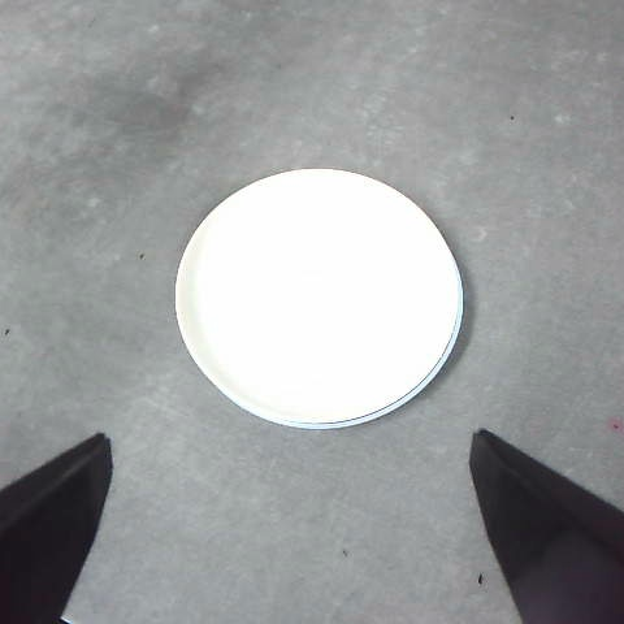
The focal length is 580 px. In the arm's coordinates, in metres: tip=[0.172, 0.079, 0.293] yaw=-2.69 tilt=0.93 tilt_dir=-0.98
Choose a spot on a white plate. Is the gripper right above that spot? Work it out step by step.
White plate: at (319, 294)
Going straight down, the gripper lands at: (371, 593)
Error right in the image: about -0.025 m
Error up in the image: about 0.205 m
Image right, in the arm's axes = (cos(yaw), sin(yaw)) = (cos(-2.69), sin(-2.69)) = (-0.900, -0.436)
Image up, in the arm's axes = (-sin(yaw), cos(yaw)) = (0.436, -0.900)
Move = error right * image right + error up * image up = -0.025 * (-0.900, -0.436) + 0.205 * (0.436, -0.900) = (0.112, -0.174) m
Target = tip + move = (0.172, 0.079) + (0.112, -0.174) = (0.284, -0.095) m
Length of the move = sqrt(0.112^2 + (-0.174)^2) = 0.207 m
Lined up (within 0.02 m)? 0.207 >= 0.02, so no
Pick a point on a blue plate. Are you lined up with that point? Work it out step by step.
Blue plate: at (453, 349)
Going straight down, the gripper lands at: (371, 593)
Error right in the image: about 0.069 m
Error up in the image: about 0.156 m
Image right, in the arm's axes = (cos(yaw), sin(yaw)) = (cos(-2.69), sin(-2.69)) = (-0.900, -0.436)
Image up, in the arm's axes = (-sin(yaw), cos(yaw)) = (0.436, -0.900)
Move = error right * image right + error up * image up = 0.069 * (-0.900, -0.436) + 0.156 * (0.436, -0.900) = (0.006, -0.170) m
Target = tip + move = (0.172, 0.079) + (0.006, -0.170) = (0.178, -0.091) m
Length of the move = sqrt(0.006^2 + (-0.170)^2) = 0.170 m
Lined up (within 0.02 m)? 0.170 >= 0.02, so no
